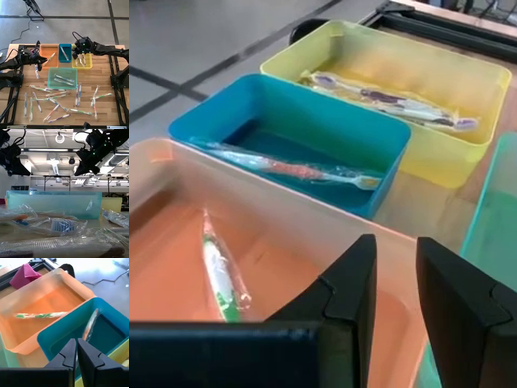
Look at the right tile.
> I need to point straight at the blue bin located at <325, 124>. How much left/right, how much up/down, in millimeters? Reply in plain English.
Just 53 mm to the left and 1 mm up.
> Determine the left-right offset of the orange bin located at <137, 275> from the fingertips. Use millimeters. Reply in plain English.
My estimate is 190 mm to the left.
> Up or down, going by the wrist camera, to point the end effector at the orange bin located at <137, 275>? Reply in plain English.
I'd say down.
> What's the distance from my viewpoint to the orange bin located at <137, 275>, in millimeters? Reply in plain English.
272 mm from the camera.
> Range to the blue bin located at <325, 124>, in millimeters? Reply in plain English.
374 mm from the camera.
